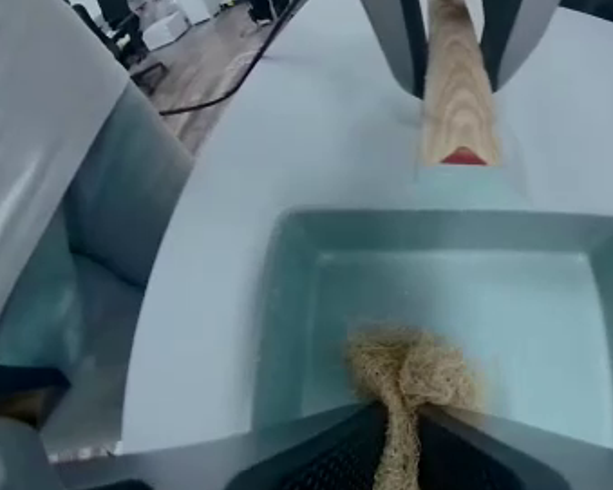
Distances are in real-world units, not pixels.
Q1. Find the distance between pixel x=243, y=326 and pixel x=281, y=103. Don't use digits.
A1. Seven inches.

Q2. Work out whether pixel x=250, y=210 or pixel x=228, y=147 is the more distant one.
A2. Pixel x=228, y=147.

Q3. Where along the depth axis is pixel x=281, y=103, counting from the camera? Don't use digits.
A3. Nine inches.

Q4. For this image, is the camera closer to pixel x=243, y=326 or not, when compared with pixel x=606, y=362? True or false?
A4. False.

Q5. What is the distance between the camera and pixel x=528, y=272? Don't use digits.
A5. Four inches.

Q6. Could you estimate how far pixel x=396, y=55 is from the camera? Don't use digits.
A6. Five inches.

